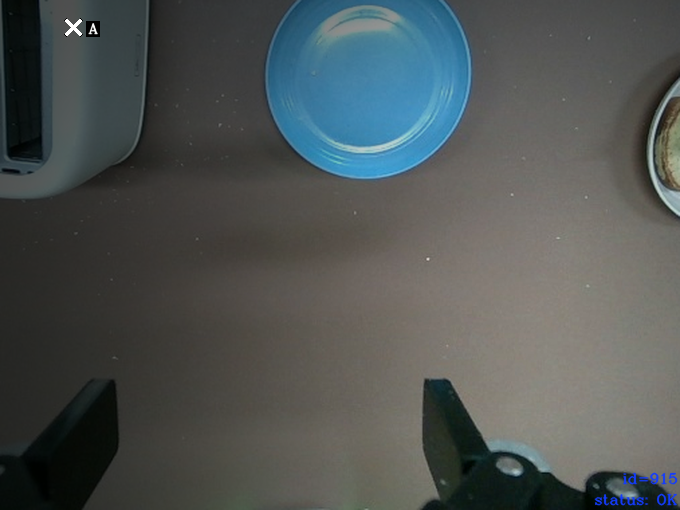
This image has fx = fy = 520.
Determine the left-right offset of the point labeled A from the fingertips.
left: 5.9 in
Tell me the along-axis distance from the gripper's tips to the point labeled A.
roughly 8.0 in
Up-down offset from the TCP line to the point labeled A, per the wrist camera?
up: 6.3 in
